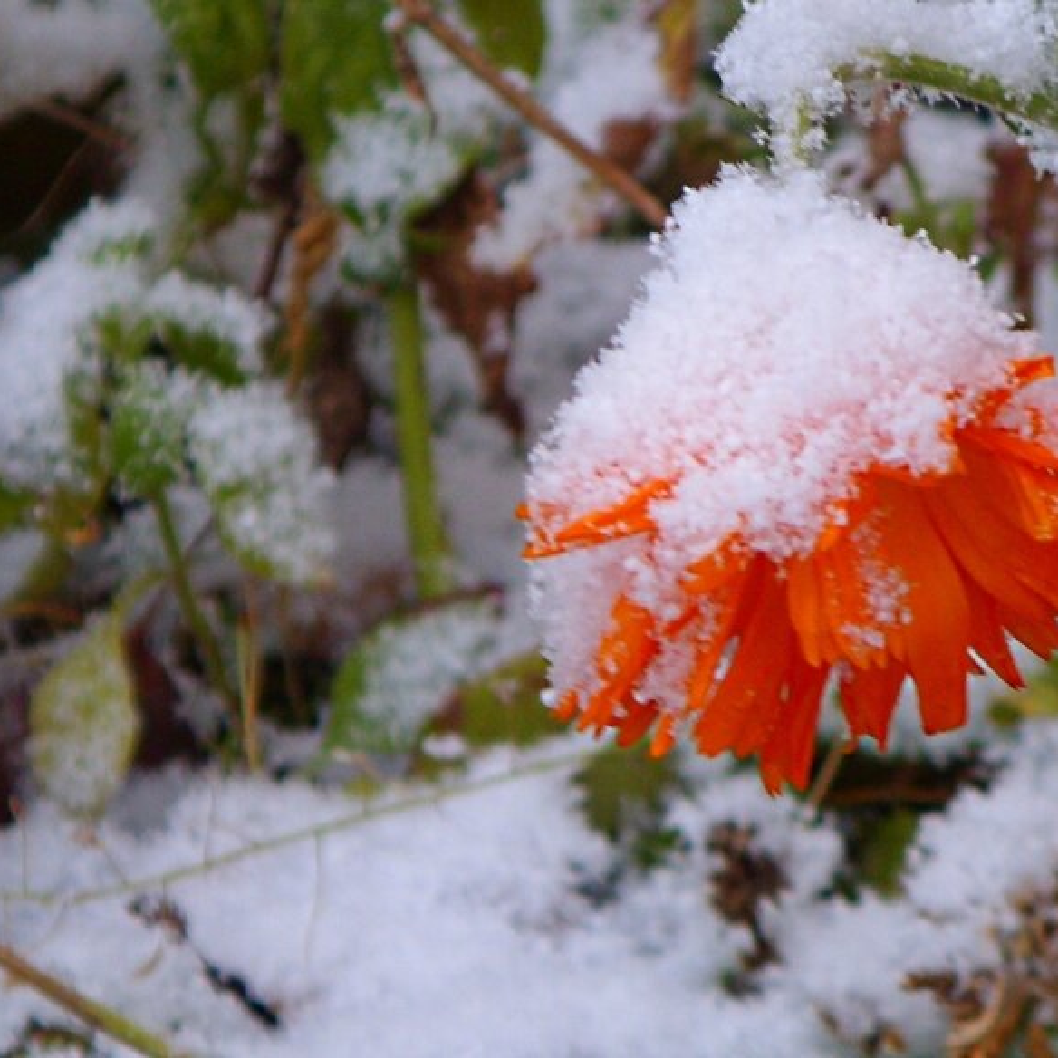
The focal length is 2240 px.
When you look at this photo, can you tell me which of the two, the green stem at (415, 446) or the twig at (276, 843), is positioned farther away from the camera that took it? the green stem
